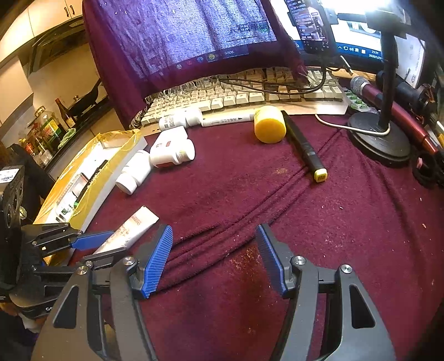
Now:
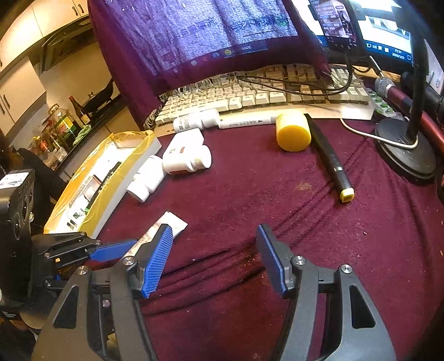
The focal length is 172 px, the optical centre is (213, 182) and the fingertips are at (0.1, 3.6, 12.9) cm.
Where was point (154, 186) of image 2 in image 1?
[142, 179]
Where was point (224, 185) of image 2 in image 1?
[207, 175]
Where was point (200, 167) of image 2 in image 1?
[185, 159]
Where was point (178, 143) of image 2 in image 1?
[164, 138]
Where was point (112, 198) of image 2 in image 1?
[100, 192]
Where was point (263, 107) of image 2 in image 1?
[243, 106]
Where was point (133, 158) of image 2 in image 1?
[121, 154]
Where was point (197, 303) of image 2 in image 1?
[186, 280]
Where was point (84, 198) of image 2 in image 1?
[72, 195]
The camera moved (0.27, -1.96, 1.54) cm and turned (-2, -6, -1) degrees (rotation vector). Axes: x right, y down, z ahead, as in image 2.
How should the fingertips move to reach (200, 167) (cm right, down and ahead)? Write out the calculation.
In image 1: (185, 159)
Lens distortion: small
Without the rotation = (185, 159) rotated by (2, 6, 1) degrees = (204, 153)
Parallax in y = 153 - 167 = -14 px
Pixels from centre = 153 - 182 = -29 px
Depth = (focal length · move down - pixels from centre · move ahead) / parallax = (172 · (-1.96) - (-29) · 1.54) / (-14) = (-337.12 - (-44.66)) / (-14) = -292.46 / (-14) = 20.9 cm
Right of the camera = (x - centre x) · depth / focal length = (200 - 213) · 20.9 / 172 = -1.6 cm
Down from the camera = (y - centre y) · depth / focal length = (167 - 182) · 20.9 / 172 = -1.8 cm
Offset = (right, down, depth) - fingertips = (-1.6, -1.8, 20.9) - (0.1, 3.6, 12.9) = (-1.7, -5.4, 8.0) cm
Would the fingertips close on that exact spot? no
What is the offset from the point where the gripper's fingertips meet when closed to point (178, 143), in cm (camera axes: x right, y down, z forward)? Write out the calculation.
In image 1: (164, 138)
Lens distortion: too large to triangulate
Estimated depth ≈ 24.1 cm
Right of the camera ≈ -5.0 cm
Down from the camera ≈ -5.7 cm
Offset = (right, down, depth) - fingertips = (-5.0, -5.7, 24.1) - (0.1, 3.6, 12.9) = (-5.1, -9.3, 11.2) cm
Would the fingertips close on that exact spot? no
